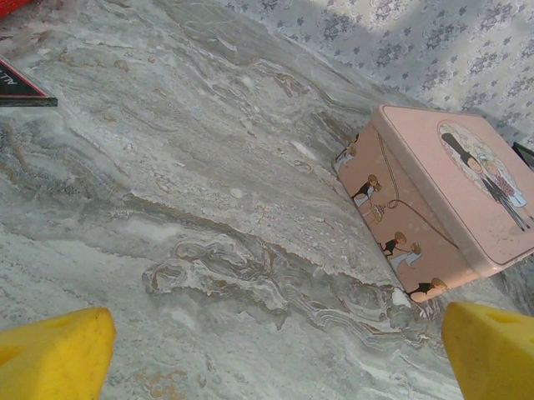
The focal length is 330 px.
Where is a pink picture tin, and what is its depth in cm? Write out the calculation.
Pixel: (442, 192)
Endpoints: (395, 106), (494, 274)
Size in pixels = sqrt((494 - 395)^2 + (274 - 106)^2) = 195 px
Actual size: about 17.8 cm
Depth = focal length * actual size / size in pixels = 330 * 17.8 / 195 = 30.1 cm
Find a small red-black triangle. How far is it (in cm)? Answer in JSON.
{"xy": [21, 87], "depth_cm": 23.7}
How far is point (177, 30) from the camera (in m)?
0.385
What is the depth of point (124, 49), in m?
0.324
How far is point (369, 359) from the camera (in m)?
0.252
